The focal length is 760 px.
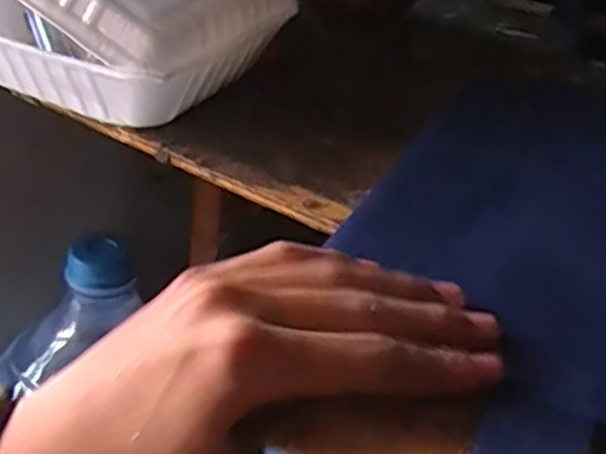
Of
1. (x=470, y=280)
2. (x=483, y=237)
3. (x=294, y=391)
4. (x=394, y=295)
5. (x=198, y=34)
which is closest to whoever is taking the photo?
(x=294, y=391)

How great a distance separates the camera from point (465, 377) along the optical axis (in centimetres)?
25.9

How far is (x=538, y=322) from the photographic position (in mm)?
304

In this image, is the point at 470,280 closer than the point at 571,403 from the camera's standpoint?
No

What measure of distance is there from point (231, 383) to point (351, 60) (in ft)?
1.360

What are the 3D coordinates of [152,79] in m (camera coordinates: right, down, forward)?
(-0.075, -0.074, 0.373)

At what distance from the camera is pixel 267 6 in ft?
1.541

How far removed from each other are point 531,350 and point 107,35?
249 mm

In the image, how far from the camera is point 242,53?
0.465m

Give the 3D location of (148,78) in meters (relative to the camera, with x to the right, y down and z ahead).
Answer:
(-0.078, -0.075, 0.373)

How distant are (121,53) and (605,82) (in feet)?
1.296

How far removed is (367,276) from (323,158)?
0.166m

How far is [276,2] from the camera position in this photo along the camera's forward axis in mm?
479

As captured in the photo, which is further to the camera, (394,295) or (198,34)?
(198,34)

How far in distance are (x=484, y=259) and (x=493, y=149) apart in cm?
12.1

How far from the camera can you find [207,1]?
0.417 meters

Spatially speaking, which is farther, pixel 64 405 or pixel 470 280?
pixel 470 280

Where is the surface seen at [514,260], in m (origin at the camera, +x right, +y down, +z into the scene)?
(0.091, 0.014, 0.345)

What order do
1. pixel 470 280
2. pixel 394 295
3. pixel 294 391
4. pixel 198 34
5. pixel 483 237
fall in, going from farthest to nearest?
pixel 198 34, pixel 483 237, pixel 470 280, pixel 394 295, pixel 294 391

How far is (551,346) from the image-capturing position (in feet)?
0.953

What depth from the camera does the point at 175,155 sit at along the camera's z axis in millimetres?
412

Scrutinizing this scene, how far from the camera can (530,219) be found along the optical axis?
1.238 ft

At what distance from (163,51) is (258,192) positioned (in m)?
0.087
